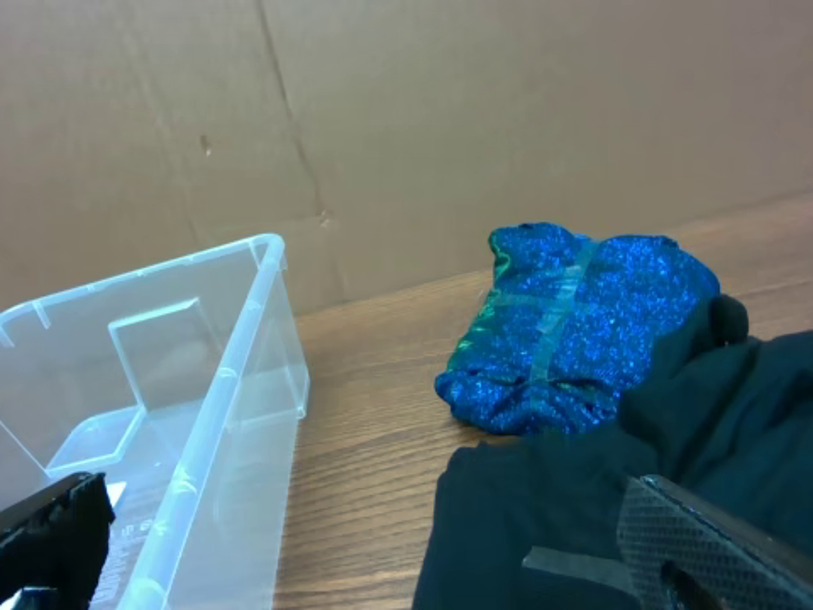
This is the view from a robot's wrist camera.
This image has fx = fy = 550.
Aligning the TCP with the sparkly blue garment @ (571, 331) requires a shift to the right.
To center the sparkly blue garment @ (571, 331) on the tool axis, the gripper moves 14.2 cm right and 10.4 cm down.
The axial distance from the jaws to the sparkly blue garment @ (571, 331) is 26.6 cm.
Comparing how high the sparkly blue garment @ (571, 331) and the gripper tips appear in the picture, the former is higher.
